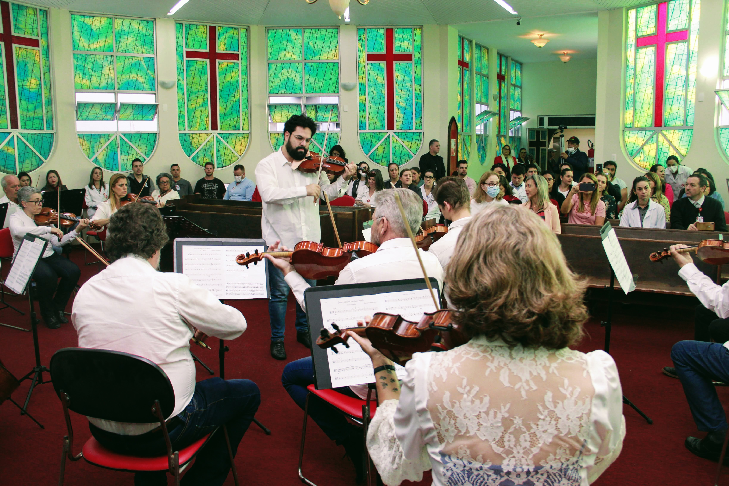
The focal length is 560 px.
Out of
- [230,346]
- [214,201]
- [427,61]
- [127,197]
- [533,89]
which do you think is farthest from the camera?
[533,89]

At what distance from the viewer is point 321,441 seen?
2.77 m

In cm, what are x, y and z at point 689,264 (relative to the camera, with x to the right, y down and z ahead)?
(161, 11, 276)

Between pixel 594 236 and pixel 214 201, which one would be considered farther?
pixel 214 201

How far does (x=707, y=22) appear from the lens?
7.91 meters

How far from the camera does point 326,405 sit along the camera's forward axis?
2.38 m

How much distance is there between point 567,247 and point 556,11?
251 inches

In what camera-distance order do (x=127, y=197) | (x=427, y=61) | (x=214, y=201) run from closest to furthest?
(x=127, y=197) → (x=214, y=201) → (x=427, y=61)

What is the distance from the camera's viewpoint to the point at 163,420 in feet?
5.75

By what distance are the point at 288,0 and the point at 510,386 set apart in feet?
28.1

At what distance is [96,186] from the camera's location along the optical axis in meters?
8.32

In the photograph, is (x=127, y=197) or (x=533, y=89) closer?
(x=127, y=197)

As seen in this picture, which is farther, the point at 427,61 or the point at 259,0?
the point at 427,61

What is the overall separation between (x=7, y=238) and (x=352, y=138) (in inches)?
251

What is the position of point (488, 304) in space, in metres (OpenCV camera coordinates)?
(0.25, 0.13, 1.14)

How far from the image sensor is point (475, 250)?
1176 mm

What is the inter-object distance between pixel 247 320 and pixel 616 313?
323cm

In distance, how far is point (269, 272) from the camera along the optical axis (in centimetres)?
373

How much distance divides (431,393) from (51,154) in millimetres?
8677

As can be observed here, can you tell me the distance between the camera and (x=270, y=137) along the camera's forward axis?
10.2 meters

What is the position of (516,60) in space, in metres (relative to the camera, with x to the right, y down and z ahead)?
(4.11, -4.93, 15.06)

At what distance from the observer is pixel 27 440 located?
2803mm

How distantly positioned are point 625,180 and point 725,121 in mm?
1589
